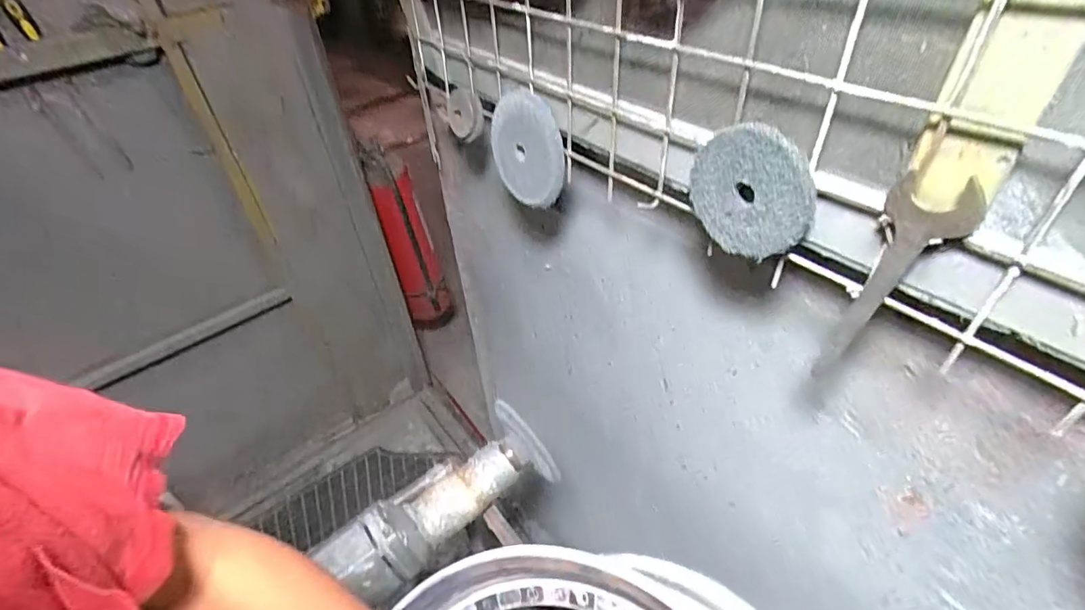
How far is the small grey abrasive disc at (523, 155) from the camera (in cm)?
52.8
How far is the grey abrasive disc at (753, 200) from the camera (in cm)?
34.7
